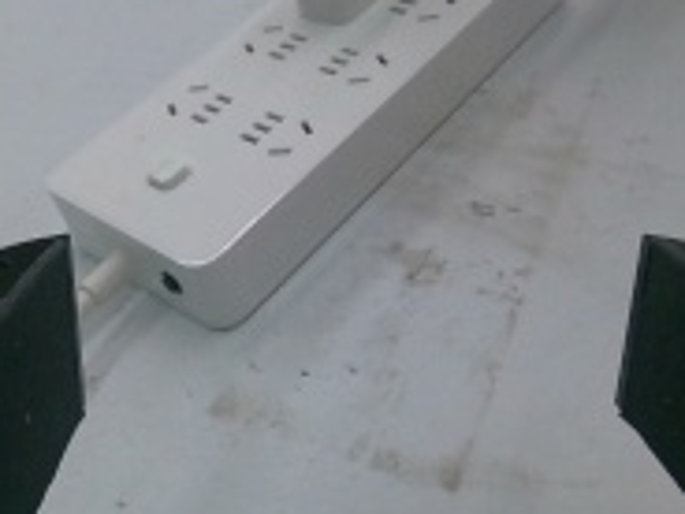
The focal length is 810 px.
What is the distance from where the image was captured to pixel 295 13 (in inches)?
12.81

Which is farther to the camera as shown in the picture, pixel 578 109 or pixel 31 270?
pixel 578 109

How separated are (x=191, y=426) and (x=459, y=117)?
15.4 centimetres

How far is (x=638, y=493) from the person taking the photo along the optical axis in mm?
198

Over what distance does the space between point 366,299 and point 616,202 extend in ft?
0.281

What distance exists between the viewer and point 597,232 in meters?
0.257

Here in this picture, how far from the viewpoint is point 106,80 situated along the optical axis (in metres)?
0.375

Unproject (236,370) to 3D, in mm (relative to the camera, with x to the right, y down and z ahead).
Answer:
(-32, 34, 243)

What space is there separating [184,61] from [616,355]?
24.0 centimetres

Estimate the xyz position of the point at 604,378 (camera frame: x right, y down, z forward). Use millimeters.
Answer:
(70, 33, 221)

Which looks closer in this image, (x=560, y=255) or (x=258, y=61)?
(x=560, y=255)

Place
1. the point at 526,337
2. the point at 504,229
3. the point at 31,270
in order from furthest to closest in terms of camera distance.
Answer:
the point at 504,229 → the point at 526,337 → the point at 31,270

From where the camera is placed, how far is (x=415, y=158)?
29.6cm

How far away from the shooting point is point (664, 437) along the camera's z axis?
107mm

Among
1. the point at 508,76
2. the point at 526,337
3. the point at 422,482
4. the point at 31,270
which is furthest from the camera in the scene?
the point at 508,76

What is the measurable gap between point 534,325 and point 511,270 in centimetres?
2.3

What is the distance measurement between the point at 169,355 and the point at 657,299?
174 millimetres

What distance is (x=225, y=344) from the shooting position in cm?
25.1

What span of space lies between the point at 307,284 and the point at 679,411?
0.170m

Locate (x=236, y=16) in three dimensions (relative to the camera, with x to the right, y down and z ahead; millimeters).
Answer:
(-52, -116, 392)

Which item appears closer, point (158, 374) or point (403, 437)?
point (403, 437)

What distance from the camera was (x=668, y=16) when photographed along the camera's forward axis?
0.329m

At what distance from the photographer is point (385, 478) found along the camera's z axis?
0.210m
